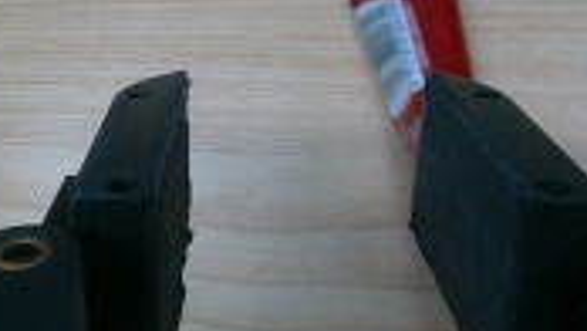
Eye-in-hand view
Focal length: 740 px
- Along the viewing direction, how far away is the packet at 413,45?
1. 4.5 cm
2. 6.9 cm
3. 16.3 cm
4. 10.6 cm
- 3
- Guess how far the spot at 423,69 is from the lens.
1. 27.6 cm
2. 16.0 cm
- 2
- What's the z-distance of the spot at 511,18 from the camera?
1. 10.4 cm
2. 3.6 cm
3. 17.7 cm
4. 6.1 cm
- 3
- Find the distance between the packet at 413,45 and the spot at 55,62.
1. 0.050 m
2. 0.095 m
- 2
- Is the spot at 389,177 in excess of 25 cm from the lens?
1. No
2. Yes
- 1
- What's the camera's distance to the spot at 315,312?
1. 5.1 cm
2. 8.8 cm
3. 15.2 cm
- 3
